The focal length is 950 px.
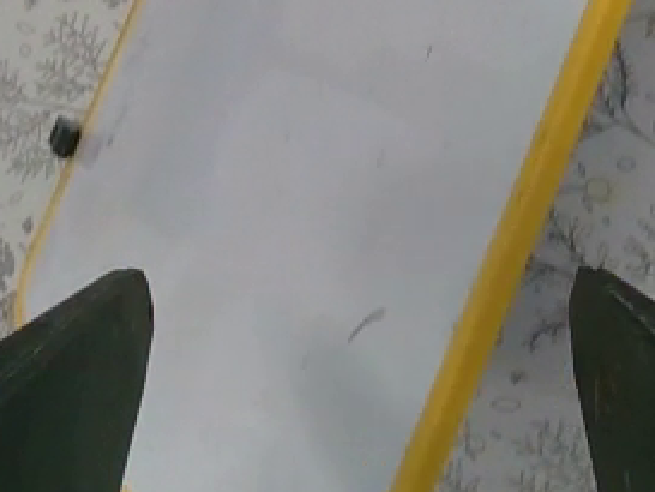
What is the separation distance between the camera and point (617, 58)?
0.344m

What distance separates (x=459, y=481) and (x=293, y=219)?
0.166 m

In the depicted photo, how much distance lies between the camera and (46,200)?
0.444 m

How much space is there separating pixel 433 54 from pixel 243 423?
3.74 inches

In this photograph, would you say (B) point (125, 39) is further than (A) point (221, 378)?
Yes

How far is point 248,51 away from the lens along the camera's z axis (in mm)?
292

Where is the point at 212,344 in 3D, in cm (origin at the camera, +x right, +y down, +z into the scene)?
(-2.9, 2.5, 24.7)

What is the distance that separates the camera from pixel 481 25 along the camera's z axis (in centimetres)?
19.3

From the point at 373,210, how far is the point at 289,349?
38 mm

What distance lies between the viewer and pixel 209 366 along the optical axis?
244 mm

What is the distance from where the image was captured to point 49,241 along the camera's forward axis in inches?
15.69

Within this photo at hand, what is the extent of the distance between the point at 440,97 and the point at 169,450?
0.116m

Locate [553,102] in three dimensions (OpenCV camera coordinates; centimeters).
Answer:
(4.1, -2.6, 16.9)

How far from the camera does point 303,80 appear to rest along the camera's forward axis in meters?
0.251

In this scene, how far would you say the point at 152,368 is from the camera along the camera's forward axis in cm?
27.2

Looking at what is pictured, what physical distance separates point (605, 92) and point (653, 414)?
0.259 metres

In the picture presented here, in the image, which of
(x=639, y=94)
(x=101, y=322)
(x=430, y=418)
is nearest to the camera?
(x=101, y=322)

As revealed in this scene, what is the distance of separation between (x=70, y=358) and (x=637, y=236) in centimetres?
26.6

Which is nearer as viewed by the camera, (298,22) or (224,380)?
(224,380)

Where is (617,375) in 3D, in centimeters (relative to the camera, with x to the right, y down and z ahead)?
(3.8, 1.7, 12.2)

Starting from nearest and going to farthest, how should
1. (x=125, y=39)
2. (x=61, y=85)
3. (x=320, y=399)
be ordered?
(x=320, y=399)
(x=125, y=39)
(x=61, y=85)

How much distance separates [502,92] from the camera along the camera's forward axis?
0.181 metres

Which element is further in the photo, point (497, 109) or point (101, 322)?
point (497, 109)
